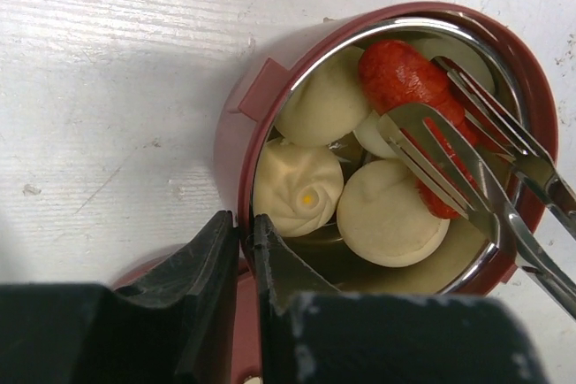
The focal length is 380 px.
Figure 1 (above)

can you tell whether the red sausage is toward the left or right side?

Right

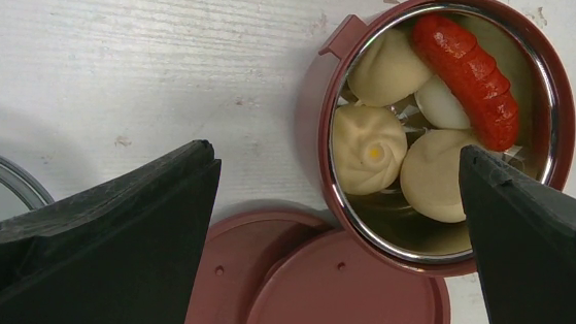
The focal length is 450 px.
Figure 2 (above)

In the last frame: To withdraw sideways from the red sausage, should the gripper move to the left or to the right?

Left

